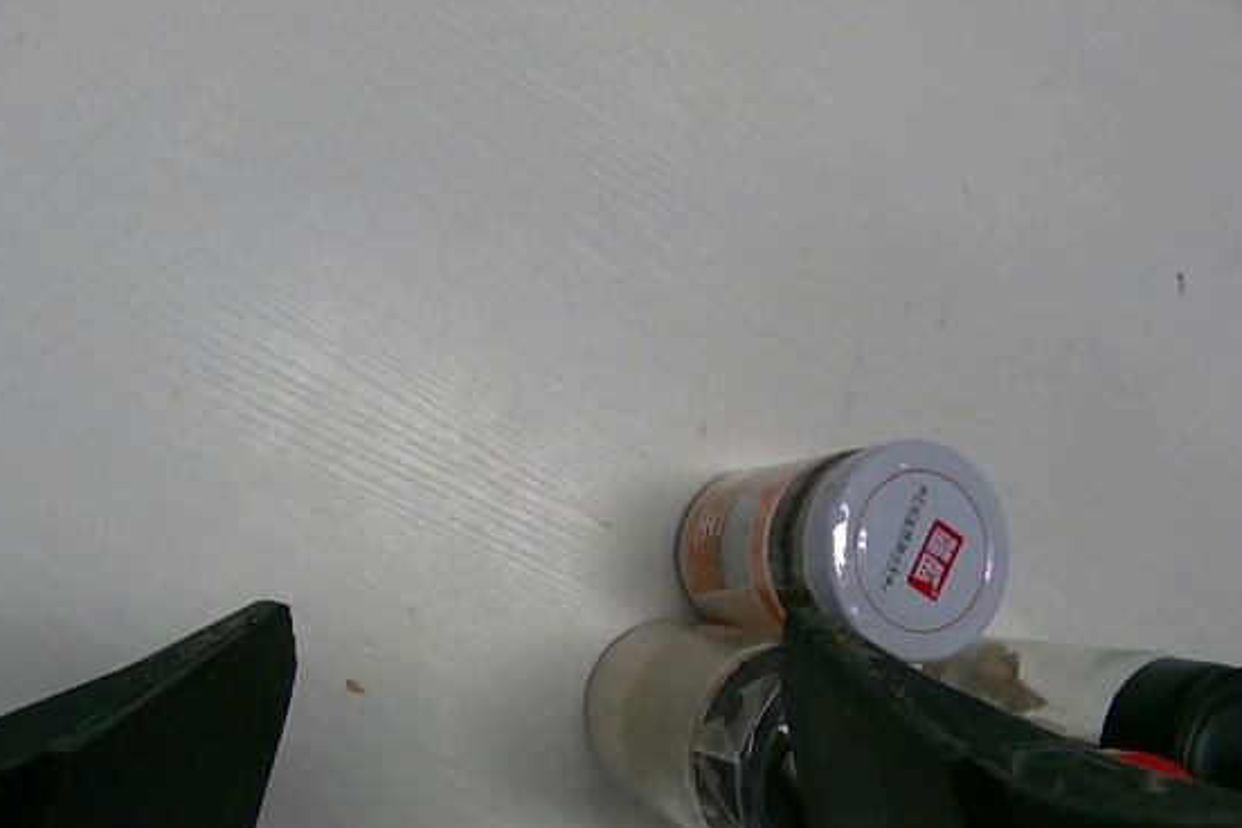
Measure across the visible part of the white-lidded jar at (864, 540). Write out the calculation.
Actual size ≈ 10.1 cm
Opposite edges: (692, 506), (1005, 569)
Apparent size = √((1005 − 692)² + (569 − 506)²) = 319 px
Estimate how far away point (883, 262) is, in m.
0.353
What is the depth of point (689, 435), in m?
0.323
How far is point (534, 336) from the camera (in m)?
0.306
